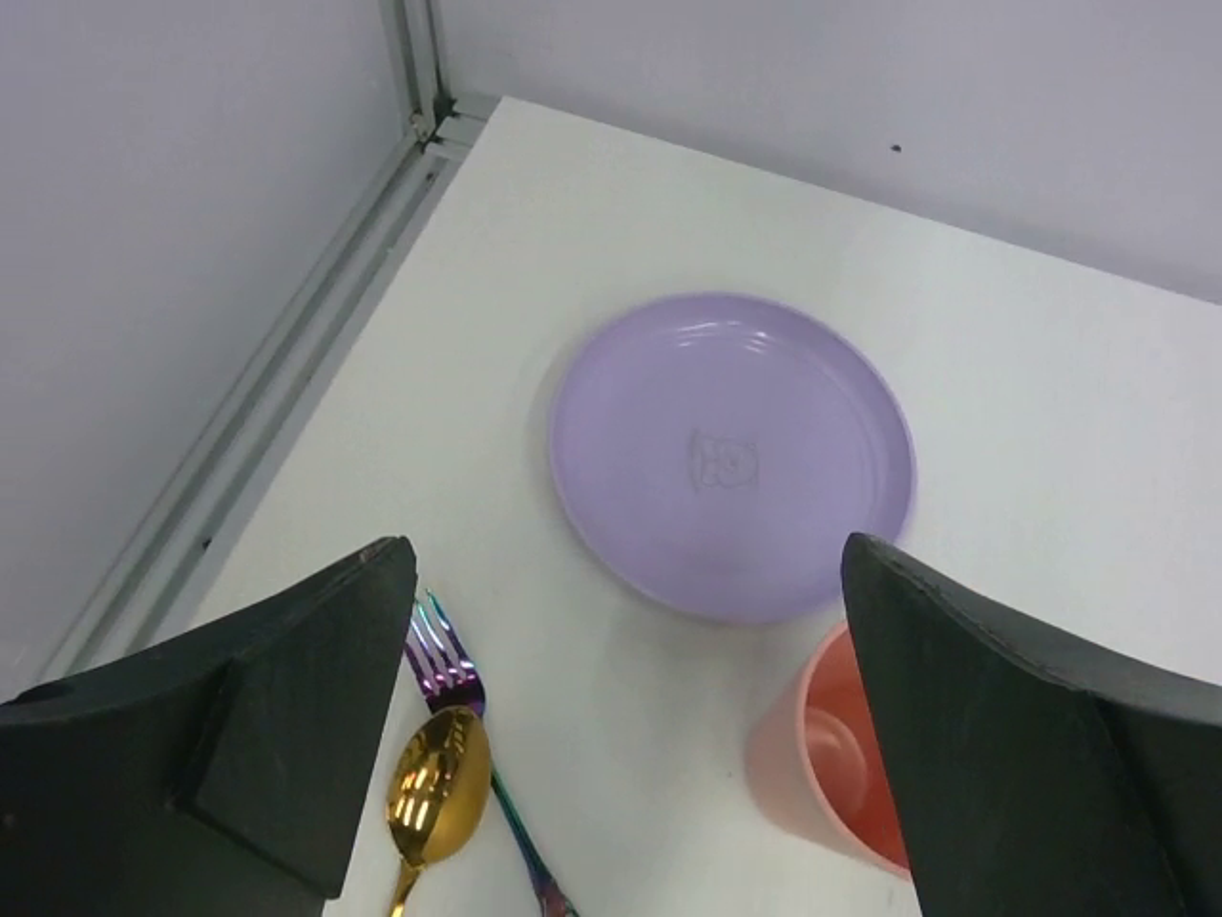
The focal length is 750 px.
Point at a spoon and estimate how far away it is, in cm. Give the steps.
Pixel: (443, 772)
Endpoints: (387, 798), (474, 827)
Size in pixels = √((474 - 387)² + (827 - 798)²) = 92 px
True size ≈ 3.9 cm
Distance = focal length · true size / size in pixels = 750 · 3.9 / 92 = 31.8 cm
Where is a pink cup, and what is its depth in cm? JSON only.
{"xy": [816, 797], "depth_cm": 22.9}
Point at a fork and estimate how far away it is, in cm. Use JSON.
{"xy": [443, 667], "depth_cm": 35.5}
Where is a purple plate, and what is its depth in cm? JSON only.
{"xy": [728, 438], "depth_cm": 42.9}
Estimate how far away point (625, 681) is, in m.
0.362
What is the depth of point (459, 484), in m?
0.403
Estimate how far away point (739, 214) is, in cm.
51.4
